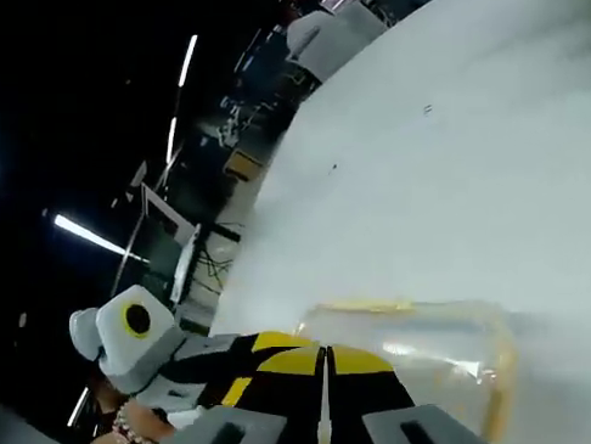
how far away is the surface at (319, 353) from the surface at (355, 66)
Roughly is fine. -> distance from the surface at (355, 66) to the surface at (319, 353) is roughly 88 cm
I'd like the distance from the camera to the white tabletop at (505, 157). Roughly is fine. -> The white tabletop at (505, 157) appears at a camera distance of 18 cm.
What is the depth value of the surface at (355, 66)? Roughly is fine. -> From the viewpoint of this photo, the surface at (355, 66) is 74 cm away.
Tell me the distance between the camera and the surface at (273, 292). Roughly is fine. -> The camera sees the surface at (273, 292) at a depth of 47 cm.
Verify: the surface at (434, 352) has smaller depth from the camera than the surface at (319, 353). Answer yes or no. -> no
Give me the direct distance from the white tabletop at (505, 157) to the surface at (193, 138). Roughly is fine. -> The direct distance between the white tabletop at (505, 157) and the surface at (193, 138) works out to 607 cm.
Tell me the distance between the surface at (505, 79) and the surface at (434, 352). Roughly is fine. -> The surface at (505, 79) and the surface at (434, 352) are 31 cm apart.
